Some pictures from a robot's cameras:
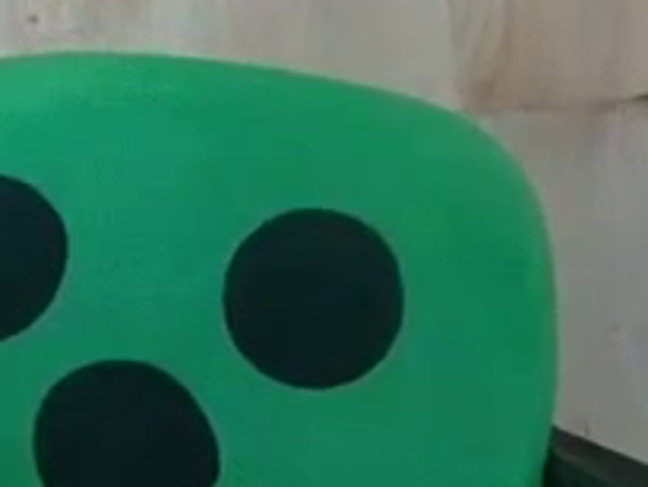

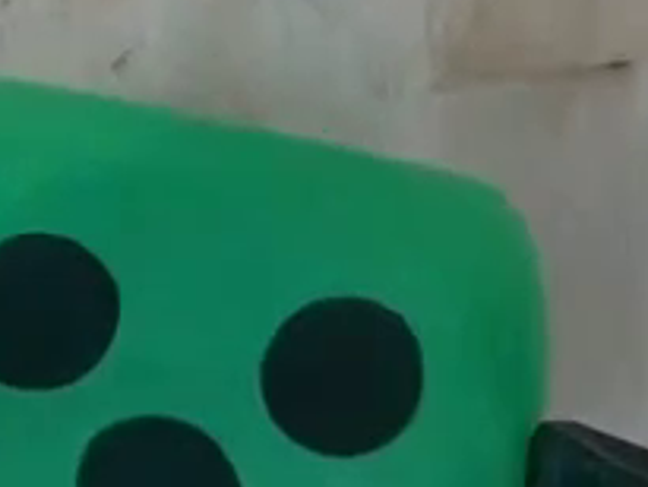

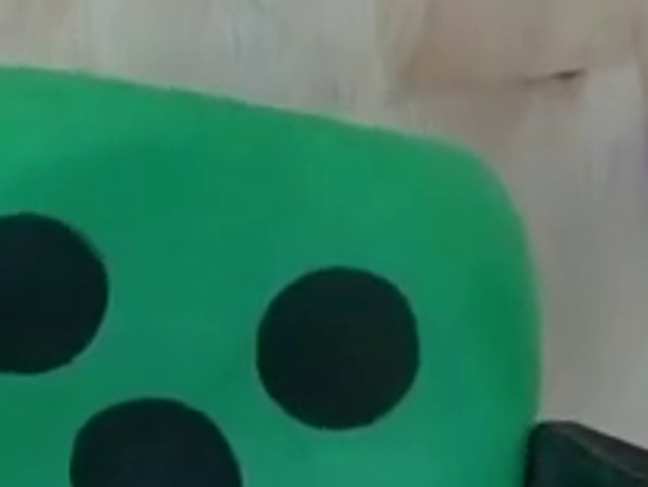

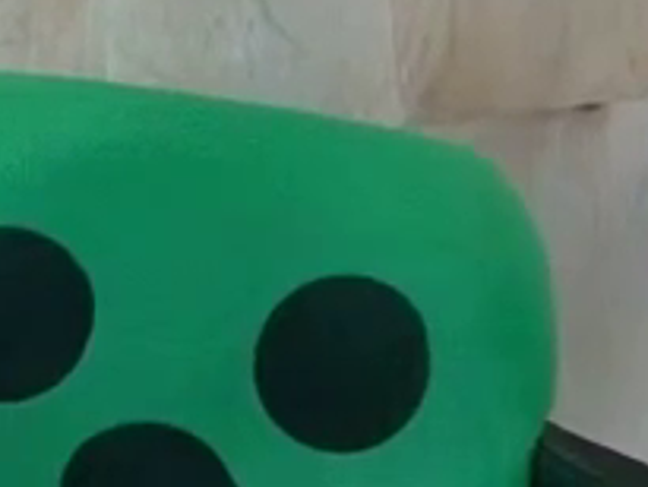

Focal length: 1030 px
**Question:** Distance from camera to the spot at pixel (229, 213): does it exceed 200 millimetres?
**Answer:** nope

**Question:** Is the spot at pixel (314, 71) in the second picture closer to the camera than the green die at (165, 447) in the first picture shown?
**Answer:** nope

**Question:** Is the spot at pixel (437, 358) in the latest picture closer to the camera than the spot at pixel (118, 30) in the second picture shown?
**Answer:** yep

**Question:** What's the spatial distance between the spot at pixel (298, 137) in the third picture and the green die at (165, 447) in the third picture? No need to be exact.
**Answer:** around 36 millimetres

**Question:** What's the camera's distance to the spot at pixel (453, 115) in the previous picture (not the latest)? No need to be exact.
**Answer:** around 189 millimetres

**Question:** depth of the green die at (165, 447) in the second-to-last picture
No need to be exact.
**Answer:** around 108 millimetres

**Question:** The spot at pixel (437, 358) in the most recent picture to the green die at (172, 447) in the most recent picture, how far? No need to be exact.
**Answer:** around 26 millimetres

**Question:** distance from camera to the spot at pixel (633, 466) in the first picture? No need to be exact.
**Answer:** around 102 millimetres

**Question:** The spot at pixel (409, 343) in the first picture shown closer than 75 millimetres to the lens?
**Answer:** nope

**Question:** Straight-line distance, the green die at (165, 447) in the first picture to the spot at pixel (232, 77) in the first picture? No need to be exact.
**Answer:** around 37 millimetres

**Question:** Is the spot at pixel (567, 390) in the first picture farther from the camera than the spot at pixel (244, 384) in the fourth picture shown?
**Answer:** yep

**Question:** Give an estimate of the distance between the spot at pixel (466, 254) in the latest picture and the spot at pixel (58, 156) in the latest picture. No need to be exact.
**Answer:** around 39 millimetres

